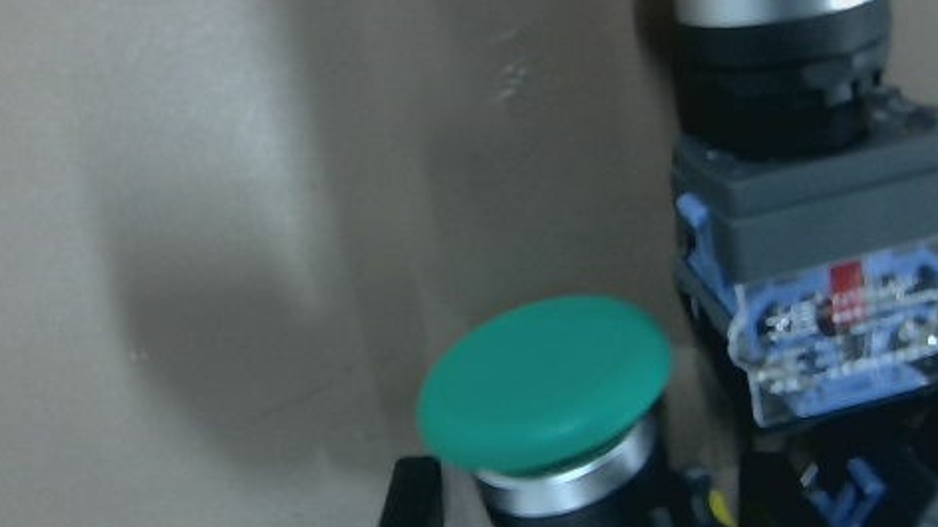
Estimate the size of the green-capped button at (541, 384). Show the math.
True span ≈ 3.8 cm
Endpoints: (422, 429), (664, 339)
Span in pixels = √((664 − 422)² + (429 − 339)²) = 258 px
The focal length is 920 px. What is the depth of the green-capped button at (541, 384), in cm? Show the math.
Depth = focal length × true span / span in pixels = 920 × 3.8 / 258 = 13.6 cm
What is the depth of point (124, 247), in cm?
14.7
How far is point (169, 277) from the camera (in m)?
0.149
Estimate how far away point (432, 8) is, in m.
0.144
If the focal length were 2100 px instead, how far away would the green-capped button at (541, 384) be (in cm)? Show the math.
Depth = focal length × true span / span in pixels = 2100 × 3.8 / 258 = 30.9 cm
